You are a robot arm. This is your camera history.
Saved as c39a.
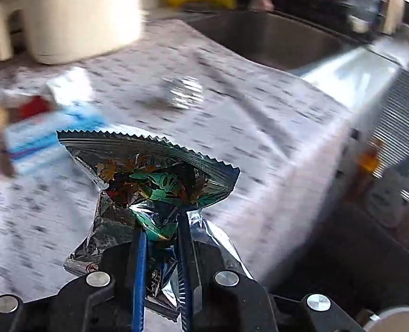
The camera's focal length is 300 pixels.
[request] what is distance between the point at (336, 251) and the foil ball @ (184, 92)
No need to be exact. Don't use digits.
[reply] one hundred four centimetres
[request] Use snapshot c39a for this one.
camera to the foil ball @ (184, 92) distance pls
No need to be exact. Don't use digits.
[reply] thirty-three centimetres
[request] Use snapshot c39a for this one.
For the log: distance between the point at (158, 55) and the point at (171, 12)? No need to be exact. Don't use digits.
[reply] twenty-eight centimetres
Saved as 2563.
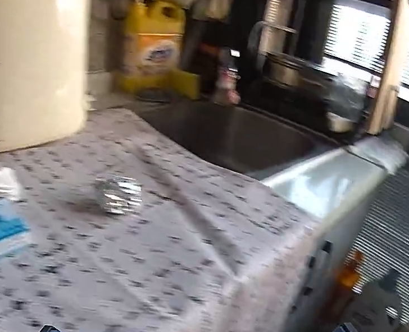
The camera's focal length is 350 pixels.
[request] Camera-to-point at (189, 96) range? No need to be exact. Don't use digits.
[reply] seventy-nine centimetres
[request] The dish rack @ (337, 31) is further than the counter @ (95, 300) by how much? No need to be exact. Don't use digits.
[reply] sixty-seven centimetres
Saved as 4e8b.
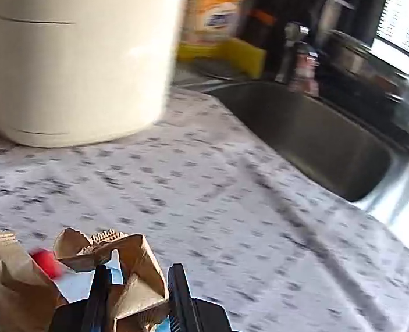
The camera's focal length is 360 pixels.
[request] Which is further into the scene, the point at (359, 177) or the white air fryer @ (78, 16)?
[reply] the point at (359, 177)
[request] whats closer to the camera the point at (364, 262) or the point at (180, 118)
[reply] the point at (364, 262)
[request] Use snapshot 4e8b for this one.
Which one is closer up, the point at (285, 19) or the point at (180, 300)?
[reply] the point at (180, 300)
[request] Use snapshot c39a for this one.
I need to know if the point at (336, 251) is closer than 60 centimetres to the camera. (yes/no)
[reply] no
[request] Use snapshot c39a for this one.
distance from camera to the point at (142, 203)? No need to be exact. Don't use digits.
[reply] twelve centimetres
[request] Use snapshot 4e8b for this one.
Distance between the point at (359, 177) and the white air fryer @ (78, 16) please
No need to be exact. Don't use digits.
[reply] fifty-seven centimetres
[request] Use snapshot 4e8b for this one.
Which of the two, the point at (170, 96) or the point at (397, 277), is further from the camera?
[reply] the point at (170, 96)
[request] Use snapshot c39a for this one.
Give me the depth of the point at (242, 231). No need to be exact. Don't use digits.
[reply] twenty-seven centimetres
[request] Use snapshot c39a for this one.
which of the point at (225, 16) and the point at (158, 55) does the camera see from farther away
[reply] the point at (225, 16)
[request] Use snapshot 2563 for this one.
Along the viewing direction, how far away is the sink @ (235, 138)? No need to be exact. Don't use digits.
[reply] seventy-nine centimetres
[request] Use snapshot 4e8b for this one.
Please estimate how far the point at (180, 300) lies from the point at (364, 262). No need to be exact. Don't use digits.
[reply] twenty-nine centimetres
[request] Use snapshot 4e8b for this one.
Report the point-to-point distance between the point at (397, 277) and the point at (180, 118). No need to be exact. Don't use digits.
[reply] thirty-two centimetres
